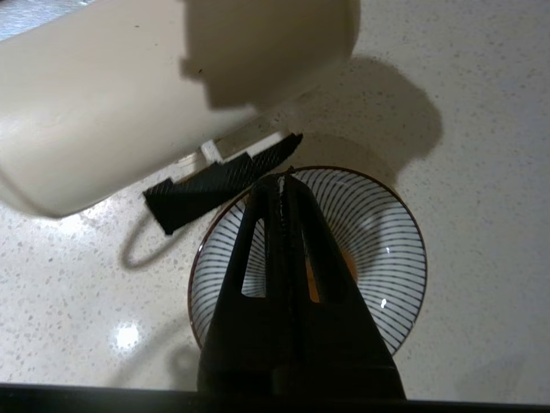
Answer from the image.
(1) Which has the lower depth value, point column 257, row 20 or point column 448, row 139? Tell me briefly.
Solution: Point column 257, row 20 is nearer.
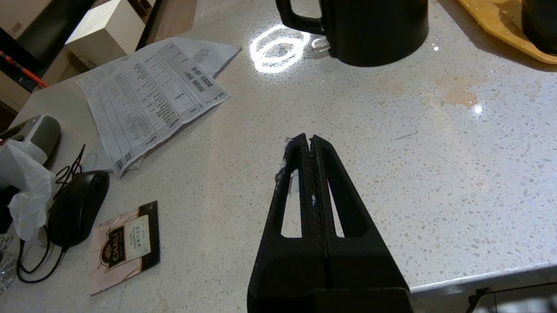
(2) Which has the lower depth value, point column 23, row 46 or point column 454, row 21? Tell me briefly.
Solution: Point column 454, row 21 is nearer.
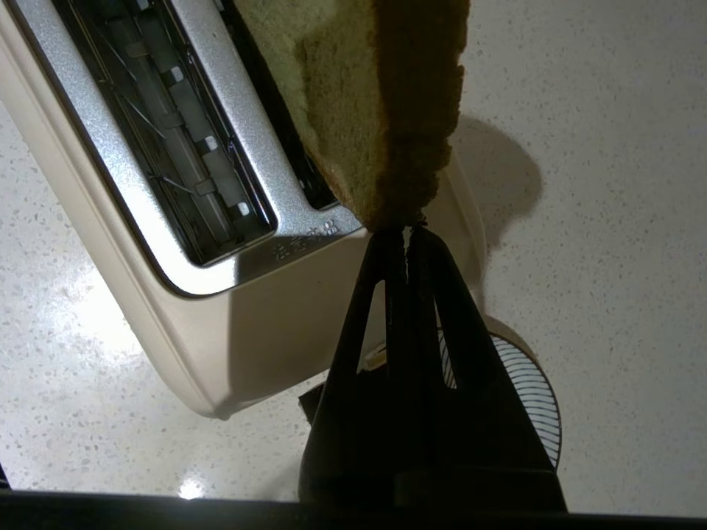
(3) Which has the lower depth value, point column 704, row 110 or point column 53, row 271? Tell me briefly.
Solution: Point column 53, row 271 is nearer.
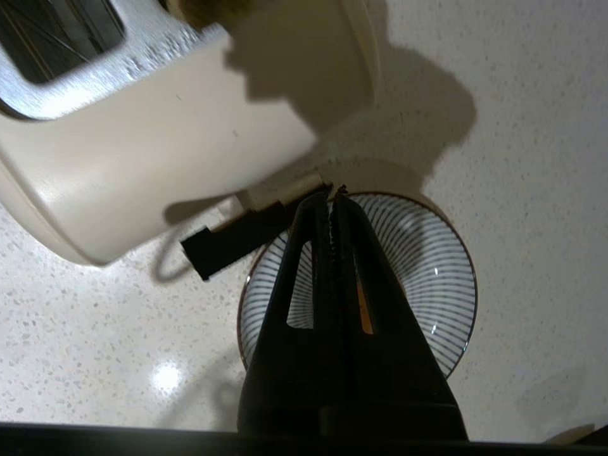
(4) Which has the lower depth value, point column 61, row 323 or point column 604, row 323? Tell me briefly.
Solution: Point column 61, row 323 is nearer.
